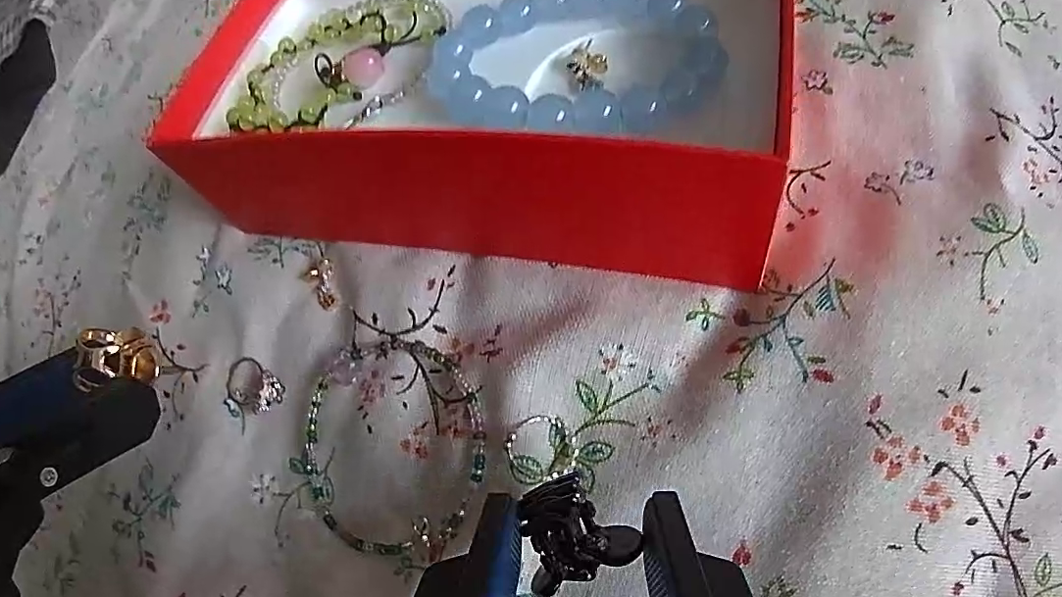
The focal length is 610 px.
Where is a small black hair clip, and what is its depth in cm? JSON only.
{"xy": [557, 515], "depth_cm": 12.2}
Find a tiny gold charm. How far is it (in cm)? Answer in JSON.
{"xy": [583, 63], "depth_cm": 14.8}
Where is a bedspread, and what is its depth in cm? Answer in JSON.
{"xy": [1036, 404], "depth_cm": 12.6}
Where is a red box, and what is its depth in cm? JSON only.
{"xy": [666, 209], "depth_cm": 12.9}
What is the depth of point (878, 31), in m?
0.171
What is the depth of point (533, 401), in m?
0.156
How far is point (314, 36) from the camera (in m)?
0.167
